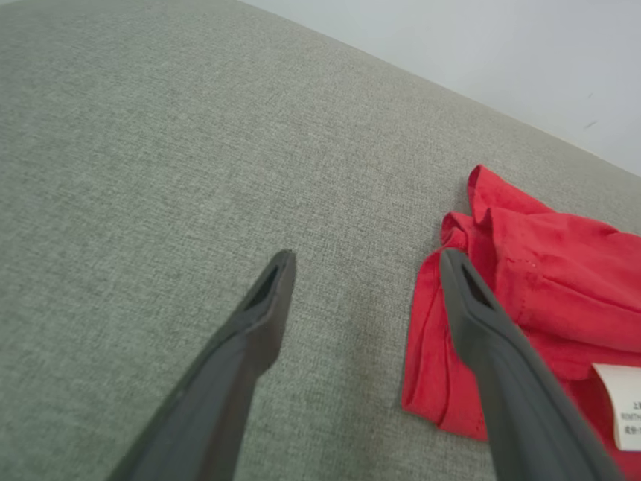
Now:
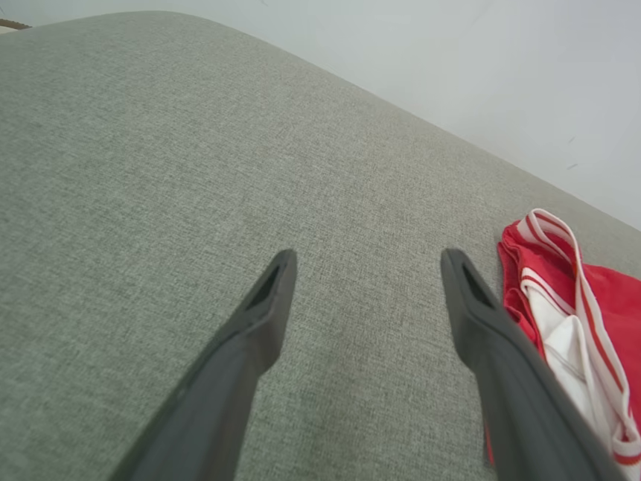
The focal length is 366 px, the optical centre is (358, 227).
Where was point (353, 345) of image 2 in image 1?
[363, 335]
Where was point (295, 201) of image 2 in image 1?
[290, 174]
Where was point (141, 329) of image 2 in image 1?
[116, 331]
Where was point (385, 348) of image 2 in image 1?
[400, 335]
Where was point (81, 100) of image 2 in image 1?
[45, 75]
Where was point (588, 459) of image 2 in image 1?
on the gripper
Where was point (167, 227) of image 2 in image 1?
[144, 211]
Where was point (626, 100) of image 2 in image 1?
out of view
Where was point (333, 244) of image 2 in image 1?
[336, 220]
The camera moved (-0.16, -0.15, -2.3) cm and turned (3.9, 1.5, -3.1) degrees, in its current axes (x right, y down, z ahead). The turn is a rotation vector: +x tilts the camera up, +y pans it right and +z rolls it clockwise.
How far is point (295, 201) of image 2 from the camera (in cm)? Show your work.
Match in image 1: (290, 174)
Lens distortion: small
Corrected for the turn = (290, 174) rotated by (-3.9, -1.5, 3.1) degrees = (283, 195)
Shift in x = 283 - 295 = -12 px
Pixels from centre = 283 - 358 = -75 px
Depth = (focal length * move right - pixels from centre * move ahead) / shift = (366 * (-0.16) - (-75) * (-2.3)) / (-12) = (-58.56 - 172.5) / (-12) = -231.06 / (-12) = 19.3 cm
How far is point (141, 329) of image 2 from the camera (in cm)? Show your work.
Match in image 1: (116, 331)
Lens distortion: small
Corrected for the turn = (116, 331) rotated by (-3.9, -1.5, 3.1) degrees = (90, 347)
Shift in x = 90 - 141 = -51 px
Pixels from centre = 90 - 358 = -268 px
Depth = (focal length * move right - pixels from centre * move ahead) / shift = (366 * (-0.16) - (-268) * (-2.3)) / (-51) = (-58.56 - 616.4) / (-51) = -674.96 / (-51) = 13.2 cm
